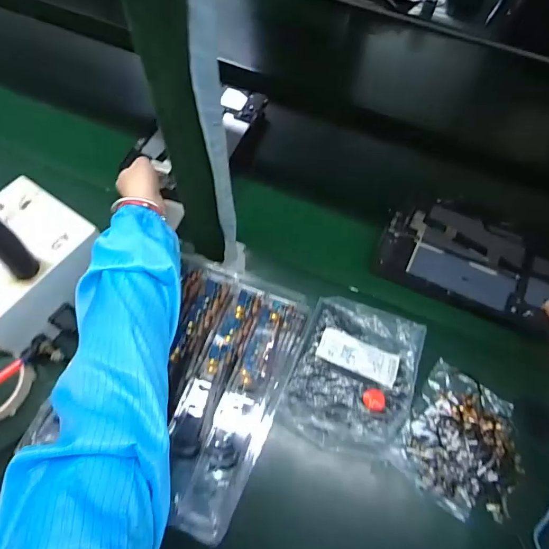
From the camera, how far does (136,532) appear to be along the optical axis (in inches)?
9.21

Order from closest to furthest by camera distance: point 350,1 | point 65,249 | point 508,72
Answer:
point 65,249 → point 350,1 → point 508,72

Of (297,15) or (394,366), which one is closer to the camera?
(394,366)

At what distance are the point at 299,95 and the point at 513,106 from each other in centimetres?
57.6

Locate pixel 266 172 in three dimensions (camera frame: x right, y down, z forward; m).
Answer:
(-0.014, -0.173, 0.638)

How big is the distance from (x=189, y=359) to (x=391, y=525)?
0.937ft

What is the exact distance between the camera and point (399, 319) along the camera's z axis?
1.607 ft

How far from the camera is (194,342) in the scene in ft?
1.44

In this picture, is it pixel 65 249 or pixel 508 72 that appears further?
pixel 508 72

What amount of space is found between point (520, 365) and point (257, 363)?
0.34 m

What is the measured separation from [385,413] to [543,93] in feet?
3.11

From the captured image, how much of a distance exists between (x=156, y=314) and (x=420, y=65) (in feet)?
2.95

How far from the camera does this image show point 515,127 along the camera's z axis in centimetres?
100.7

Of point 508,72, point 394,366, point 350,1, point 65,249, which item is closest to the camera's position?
point 65,249

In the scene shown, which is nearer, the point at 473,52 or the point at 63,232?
the point at 63,232

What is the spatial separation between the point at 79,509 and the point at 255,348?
0.25 meters

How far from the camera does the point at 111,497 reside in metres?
0.24

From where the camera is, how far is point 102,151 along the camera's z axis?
62.2 centimetres

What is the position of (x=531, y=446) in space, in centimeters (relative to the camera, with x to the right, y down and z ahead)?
(32.4, 21.6, 47.4)

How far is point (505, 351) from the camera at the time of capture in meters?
0.49

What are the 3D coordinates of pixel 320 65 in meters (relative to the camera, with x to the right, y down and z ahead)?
(0.113, -0.518, 0.934)

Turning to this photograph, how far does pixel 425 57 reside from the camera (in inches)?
34.96

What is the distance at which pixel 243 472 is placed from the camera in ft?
1.31
